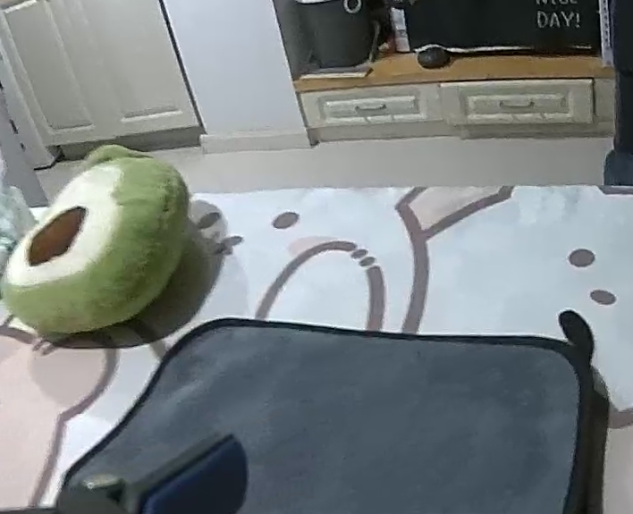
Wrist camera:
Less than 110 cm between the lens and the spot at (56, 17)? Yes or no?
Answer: no
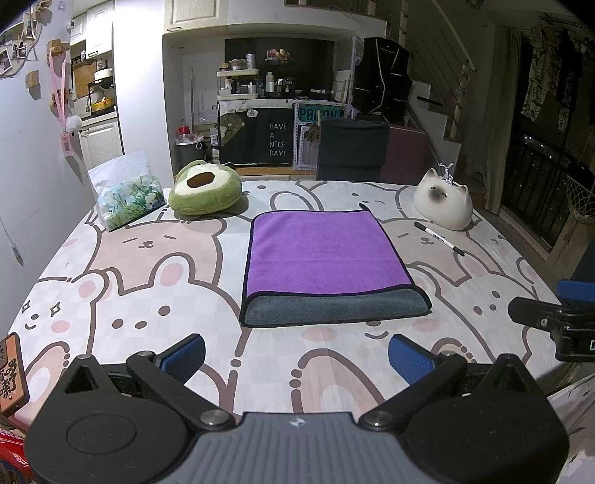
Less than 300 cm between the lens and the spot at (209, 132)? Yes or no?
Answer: yes
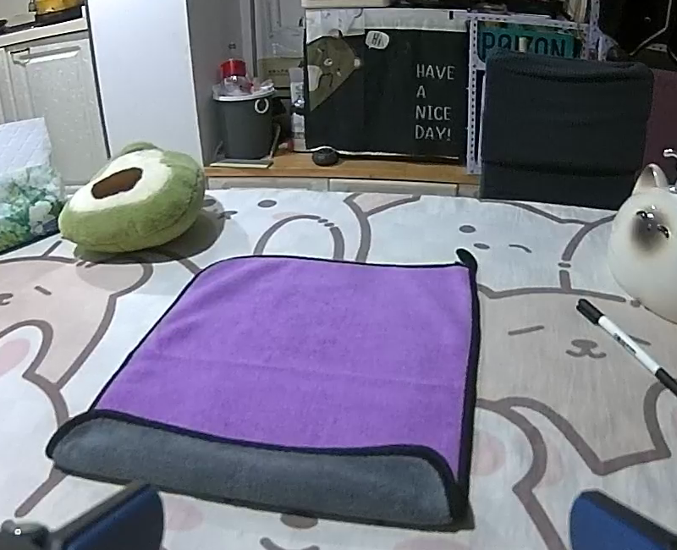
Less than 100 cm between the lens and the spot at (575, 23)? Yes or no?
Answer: no
